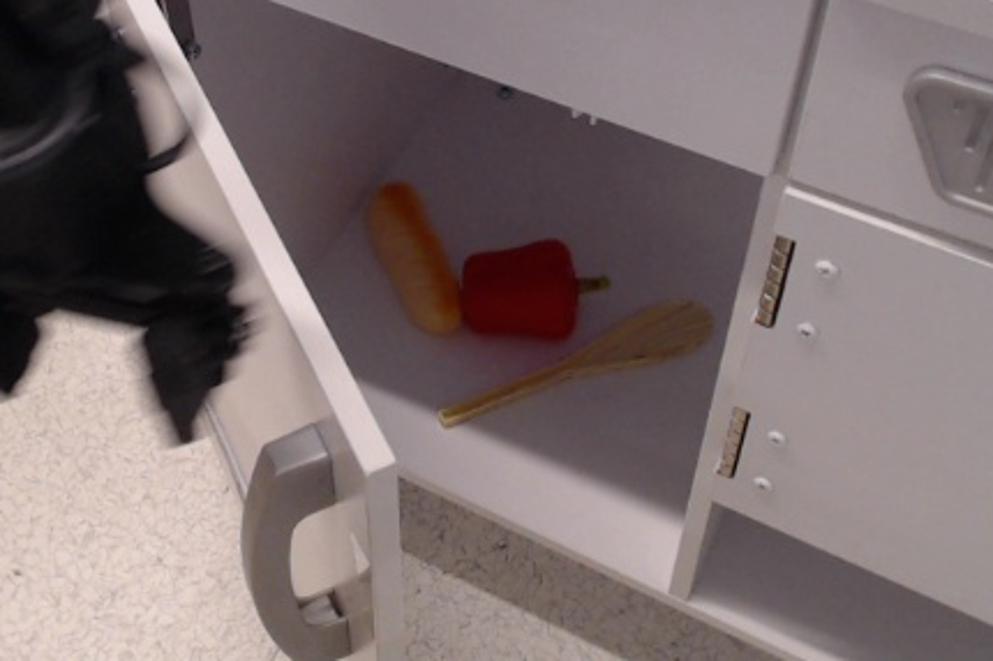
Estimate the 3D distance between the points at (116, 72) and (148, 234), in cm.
4.1
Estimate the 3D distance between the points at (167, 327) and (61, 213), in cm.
4.0
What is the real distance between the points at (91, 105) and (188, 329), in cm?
6.0
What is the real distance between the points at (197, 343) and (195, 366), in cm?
0.7
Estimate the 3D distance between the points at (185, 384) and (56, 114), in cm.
8.6
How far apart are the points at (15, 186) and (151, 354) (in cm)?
6.0
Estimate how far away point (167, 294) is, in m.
0.353
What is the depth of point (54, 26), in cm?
30.1
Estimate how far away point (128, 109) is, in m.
0.358
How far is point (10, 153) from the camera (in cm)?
31.3
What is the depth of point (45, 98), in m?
0.317
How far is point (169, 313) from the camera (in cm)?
35.3
